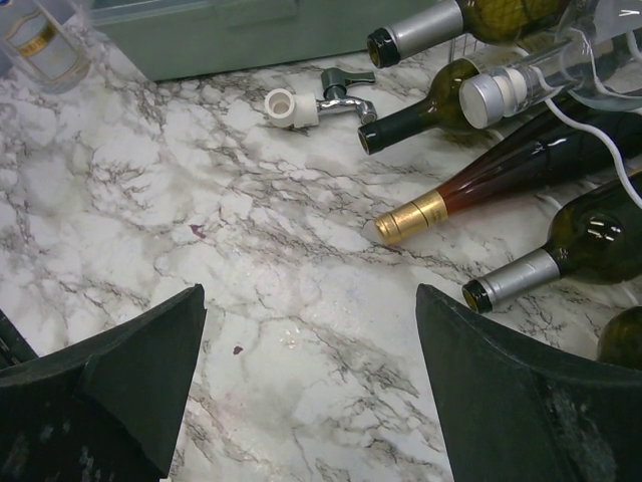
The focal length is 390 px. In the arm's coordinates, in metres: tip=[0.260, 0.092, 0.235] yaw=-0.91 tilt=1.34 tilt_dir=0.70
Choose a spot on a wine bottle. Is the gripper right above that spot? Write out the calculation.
Wine bottle: at (545, 153)
Where the gripper would land: (363, 378)
Error right in the image ≈ 0.171 m
Error up in the image ≈ 0.168 m
Image right, in the arm's axes = (cos(yaw), sin(yaw)) = (cos(-0.91), sin(-0.91)) = (0.614, -0.790)
Image up, in the arm's axes = (-sin(yaw), cos(yaw)) = (0.790, 0.614)
Move = error right × image right + error up × image up = 0.171 × (0.614, -0.790) + 0.168 × (0.790, 0.614) = (0.238, -0.032) m
Goal = tip + move = (0.260, 0.092) + (0.238, -0.032) = (0.498, 0.060) m
Distance to move = √(0.238² + (-0.032)²) = 0.240 m
Lined up (within 0.02 m)? 0.240 ≥ 0.02, so no
